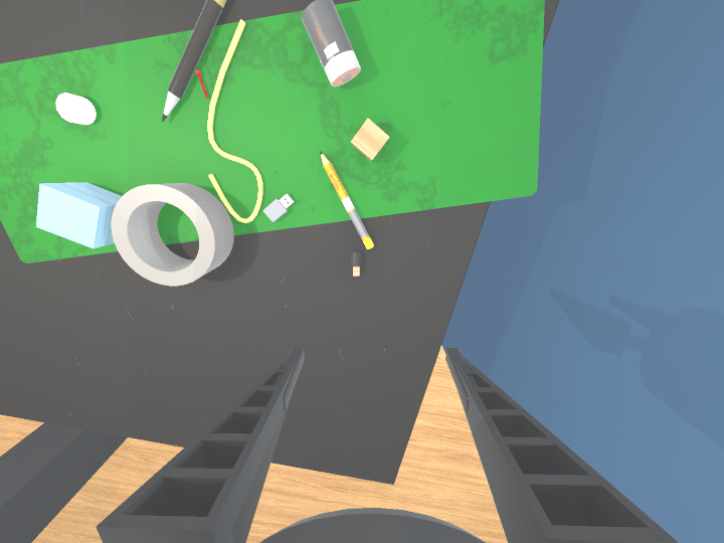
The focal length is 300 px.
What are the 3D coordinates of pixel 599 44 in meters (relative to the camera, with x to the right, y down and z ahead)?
(0.425, -0.405, 0.535)

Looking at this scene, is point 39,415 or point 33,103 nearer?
point 33,103

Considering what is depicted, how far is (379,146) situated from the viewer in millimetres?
305

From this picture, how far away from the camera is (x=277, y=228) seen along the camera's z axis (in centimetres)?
36.1

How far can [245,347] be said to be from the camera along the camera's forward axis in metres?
0.412

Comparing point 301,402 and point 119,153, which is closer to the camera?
point 119,153

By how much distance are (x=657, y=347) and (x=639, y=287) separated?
76mm

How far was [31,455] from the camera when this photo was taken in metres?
1.067

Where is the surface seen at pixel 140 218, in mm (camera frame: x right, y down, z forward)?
(-244, -58, 329)

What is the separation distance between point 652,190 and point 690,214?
6.4 cm

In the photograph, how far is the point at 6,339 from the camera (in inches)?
16.33

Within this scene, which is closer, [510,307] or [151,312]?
[151,312]

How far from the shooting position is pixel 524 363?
0.556 metres

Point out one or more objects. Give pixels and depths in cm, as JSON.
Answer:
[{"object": "block", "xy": [369, 140], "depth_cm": 30.3}, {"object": "plug", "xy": [356, 262], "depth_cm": 36.0}, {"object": "battery", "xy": [331, 41], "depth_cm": 27.4}, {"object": "pencil", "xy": [346, 201], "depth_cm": 34.1}, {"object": "USB stick", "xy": [278, 207], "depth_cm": 34.5}, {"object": "bolt", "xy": [199, 76], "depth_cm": 31.0}]

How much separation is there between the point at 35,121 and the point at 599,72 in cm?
81.4

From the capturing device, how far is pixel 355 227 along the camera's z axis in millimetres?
359

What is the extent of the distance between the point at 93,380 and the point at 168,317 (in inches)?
6.52

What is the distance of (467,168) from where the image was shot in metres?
0.336
